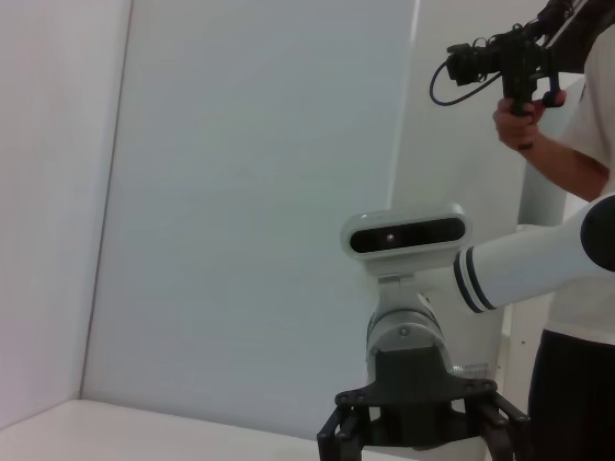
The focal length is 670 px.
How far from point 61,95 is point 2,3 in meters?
0.141

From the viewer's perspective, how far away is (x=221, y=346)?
2.977 ft

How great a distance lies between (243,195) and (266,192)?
0.032m

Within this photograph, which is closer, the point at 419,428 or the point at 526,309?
the point at 419,428

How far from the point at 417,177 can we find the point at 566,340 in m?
0.847

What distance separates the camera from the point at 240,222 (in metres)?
0.907

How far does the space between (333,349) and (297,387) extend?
0.071 metres

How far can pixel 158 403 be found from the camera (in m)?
0.912

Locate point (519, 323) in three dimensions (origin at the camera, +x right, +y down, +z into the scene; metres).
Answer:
(0.574, 0.254, 1.837)

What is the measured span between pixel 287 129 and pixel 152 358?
36.4 cm

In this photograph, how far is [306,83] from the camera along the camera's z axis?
0.905 meters

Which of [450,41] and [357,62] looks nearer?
[357,62]

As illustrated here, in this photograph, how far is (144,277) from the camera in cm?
91.2

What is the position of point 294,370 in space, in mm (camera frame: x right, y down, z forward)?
(-18, 190, 902)

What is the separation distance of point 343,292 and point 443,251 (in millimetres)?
381

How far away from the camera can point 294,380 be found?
2.959ft

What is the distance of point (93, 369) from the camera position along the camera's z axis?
91.8 cm

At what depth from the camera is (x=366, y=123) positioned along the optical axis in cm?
90.3

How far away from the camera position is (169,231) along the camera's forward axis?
0.910m

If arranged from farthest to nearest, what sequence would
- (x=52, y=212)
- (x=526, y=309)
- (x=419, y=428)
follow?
(x=526, y=309)
(x=52, y=212)
(x=419, y=428)

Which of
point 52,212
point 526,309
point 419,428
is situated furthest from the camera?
point 526,309

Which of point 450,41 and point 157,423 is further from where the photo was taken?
point 450,41

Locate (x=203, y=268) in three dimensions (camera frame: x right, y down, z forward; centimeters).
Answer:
(-14.2, 5.3, 90.8)
